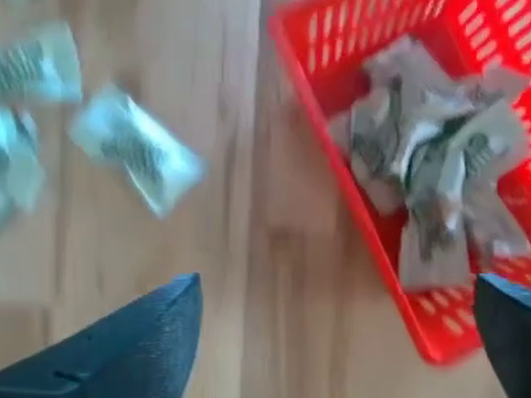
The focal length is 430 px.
[request] Say right or left: where are the gripper jaws relative to the red basket near [486, 20] in the photo?
[reply] Left.
[request] in this photo, which way does the red basket near [486, 20] have to slide to end up at the crinkled packet near [120, 135]: right or left?
[reply] Left.
[request] Up or down in the image: which way must the red basket near [486, 20] move to reach the crinkled packet near [120, 135]?
[reply] Down.
